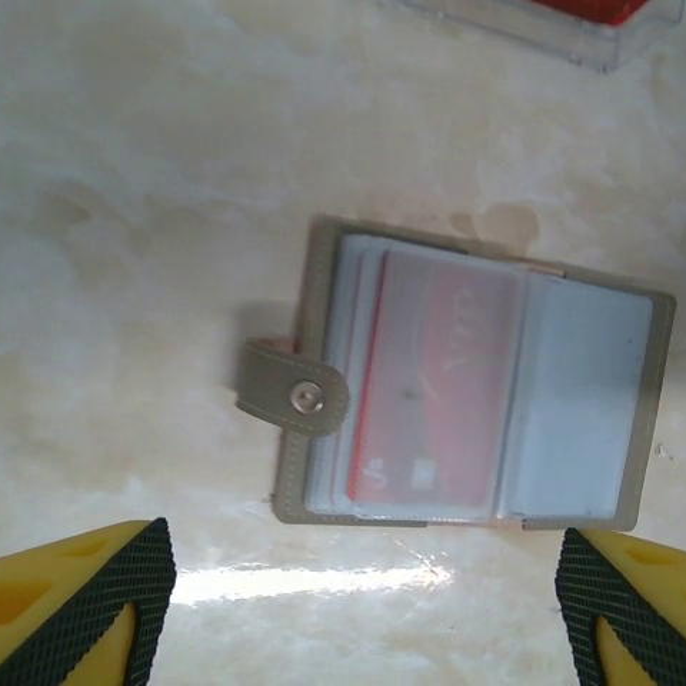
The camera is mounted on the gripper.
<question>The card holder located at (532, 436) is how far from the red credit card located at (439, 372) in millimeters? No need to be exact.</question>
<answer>51</answer>
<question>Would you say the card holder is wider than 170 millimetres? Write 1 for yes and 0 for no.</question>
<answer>0</answer>
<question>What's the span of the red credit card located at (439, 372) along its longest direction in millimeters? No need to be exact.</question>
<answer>90</answer>
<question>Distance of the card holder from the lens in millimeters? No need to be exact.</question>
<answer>220</answer>
